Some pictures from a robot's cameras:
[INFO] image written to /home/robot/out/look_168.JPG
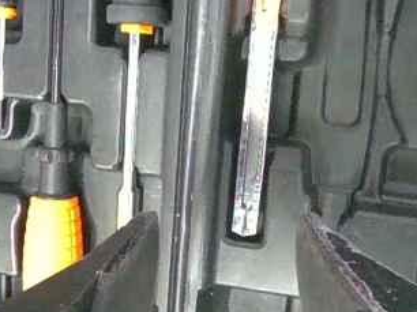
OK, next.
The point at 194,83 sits 21.0 cm from the camera.
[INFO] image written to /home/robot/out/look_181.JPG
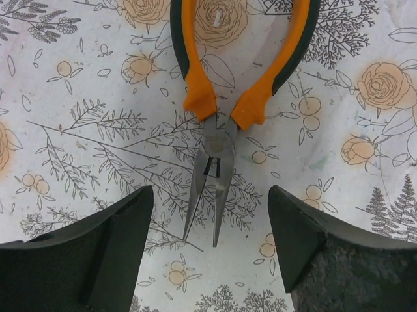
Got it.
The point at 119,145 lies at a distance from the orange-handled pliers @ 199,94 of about 6.2 cm.
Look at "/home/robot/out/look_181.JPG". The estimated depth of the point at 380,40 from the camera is 14.2 cm.
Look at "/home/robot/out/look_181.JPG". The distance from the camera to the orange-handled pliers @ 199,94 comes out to 13.3 cm.
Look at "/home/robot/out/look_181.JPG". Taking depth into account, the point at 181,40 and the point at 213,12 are 3.0 cm apart.
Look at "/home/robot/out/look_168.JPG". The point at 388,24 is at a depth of 20.4 cm.
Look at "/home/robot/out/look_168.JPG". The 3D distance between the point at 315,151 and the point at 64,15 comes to 12.0 cm.
